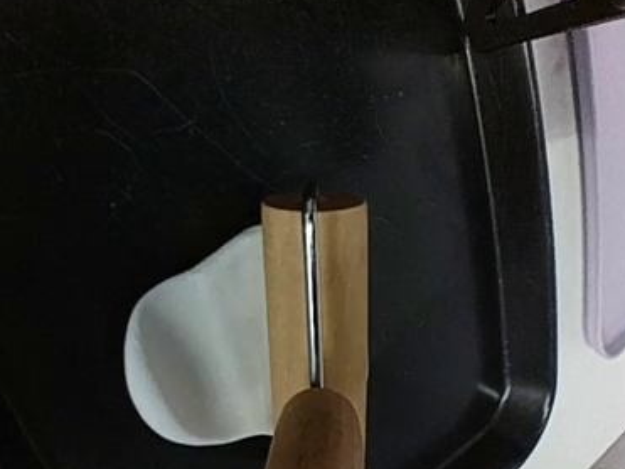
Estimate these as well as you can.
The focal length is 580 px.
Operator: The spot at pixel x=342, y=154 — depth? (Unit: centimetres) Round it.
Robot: about 21 cm
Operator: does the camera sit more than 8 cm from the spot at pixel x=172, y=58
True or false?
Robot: true
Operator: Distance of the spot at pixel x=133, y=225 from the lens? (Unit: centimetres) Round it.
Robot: about 17 cm
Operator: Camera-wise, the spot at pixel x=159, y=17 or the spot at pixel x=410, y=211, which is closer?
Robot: the spot at pixel x=159, y=17
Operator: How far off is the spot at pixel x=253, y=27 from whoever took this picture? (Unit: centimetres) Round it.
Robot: about 18 cm
